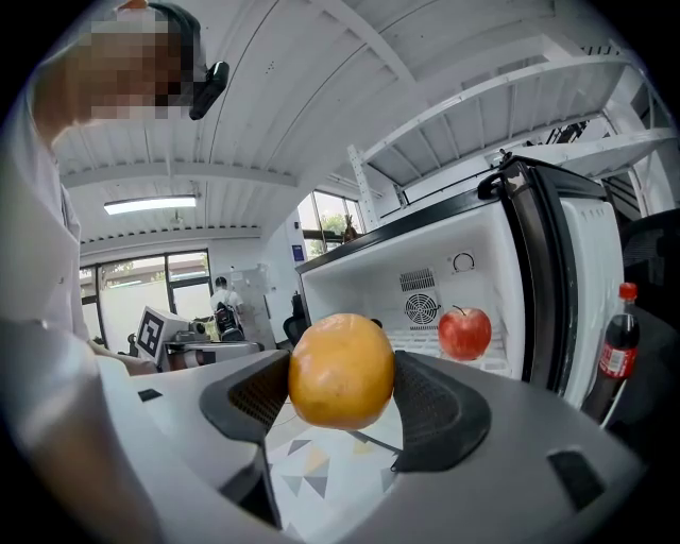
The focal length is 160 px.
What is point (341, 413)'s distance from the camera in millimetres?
65

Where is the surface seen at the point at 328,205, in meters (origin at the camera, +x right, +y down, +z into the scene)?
(-0.396, -2.178, 5.025)

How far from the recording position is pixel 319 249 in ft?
15.144

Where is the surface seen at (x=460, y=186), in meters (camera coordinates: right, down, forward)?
(3.312, -2.371, 3.529)

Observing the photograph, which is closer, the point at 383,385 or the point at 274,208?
the point at 383,385

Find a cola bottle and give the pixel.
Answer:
(614,345)

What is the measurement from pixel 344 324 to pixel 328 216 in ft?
17.060

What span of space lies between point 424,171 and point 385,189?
5.116 meters

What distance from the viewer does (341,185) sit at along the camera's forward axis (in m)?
4.851

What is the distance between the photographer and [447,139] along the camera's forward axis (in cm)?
68.2

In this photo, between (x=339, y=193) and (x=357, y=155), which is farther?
(x=339, y=193)

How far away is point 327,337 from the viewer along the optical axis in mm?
86

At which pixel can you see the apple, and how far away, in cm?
(464, 332), 17.7 cm

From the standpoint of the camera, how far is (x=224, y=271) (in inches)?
107.72

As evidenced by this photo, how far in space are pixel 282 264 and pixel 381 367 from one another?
3.845 meters

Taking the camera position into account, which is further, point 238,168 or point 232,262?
point 232,262

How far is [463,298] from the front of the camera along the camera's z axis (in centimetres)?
30.9

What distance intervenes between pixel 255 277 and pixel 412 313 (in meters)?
3.207

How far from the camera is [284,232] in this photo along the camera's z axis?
389.6 cm
